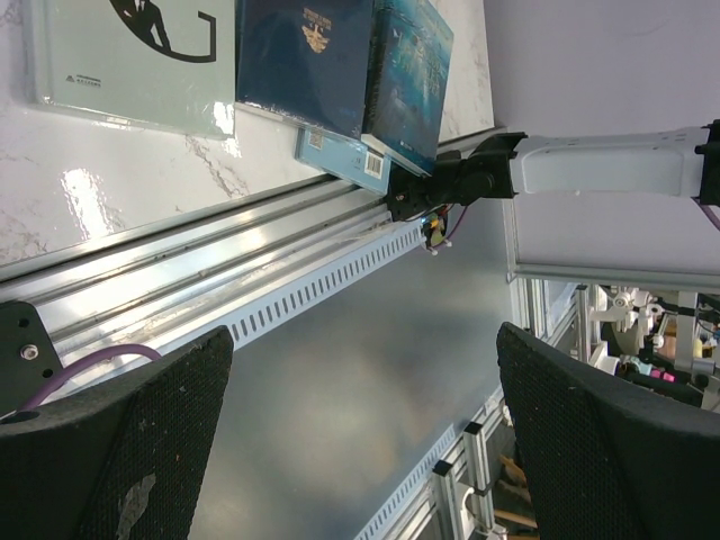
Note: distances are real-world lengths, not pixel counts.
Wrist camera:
how far is it the spot at pixel (677, 458) to the spot at pixel (350, 23)
Reply in plain English. My estimate is 50.9 cm.
please estimate depth for the spot at pixel (372, 476)
Reply in plain English. About 62.5 cm.
Need to know if the spot at pixel (365, 190) is further from the camera than the spot at pixel (350, 23). True or false? True.
Can you measure the spot at pixel (372, 476) to the spot at pixel (626, 410)? Reply in plain English. They're about 61.1 cm apart.
Find the depth of the spot at pixel (626, 410). Reply in plain English. Looks like 7.5 cm.
Estimate depth: the spot at pixel (331, 295). Reply in plain English. The depth is 53.4 cm.
